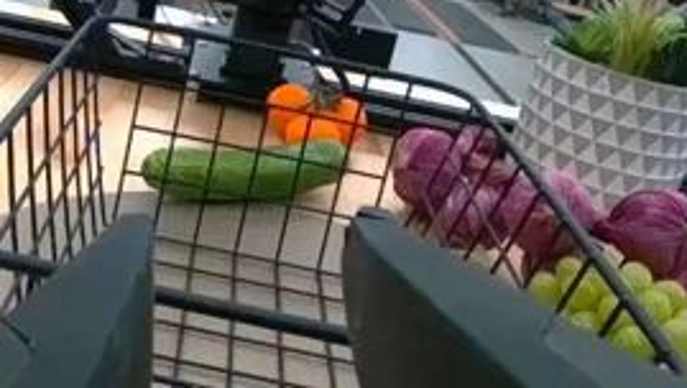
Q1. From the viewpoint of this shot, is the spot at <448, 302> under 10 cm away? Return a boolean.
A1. True

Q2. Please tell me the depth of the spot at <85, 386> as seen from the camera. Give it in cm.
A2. Approximately 6.1 cm.

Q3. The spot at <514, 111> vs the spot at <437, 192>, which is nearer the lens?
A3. The spot at <437, 192>.

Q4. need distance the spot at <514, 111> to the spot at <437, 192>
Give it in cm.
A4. Approximately 40.5 cm.

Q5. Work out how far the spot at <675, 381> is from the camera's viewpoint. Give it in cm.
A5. Approximately 7.1 cm.

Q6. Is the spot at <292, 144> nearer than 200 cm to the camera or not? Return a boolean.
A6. True

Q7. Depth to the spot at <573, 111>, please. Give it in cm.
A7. Approximately 68.1 cm.

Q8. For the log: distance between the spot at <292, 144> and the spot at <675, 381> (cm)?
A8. Approximately 61.2 cm.

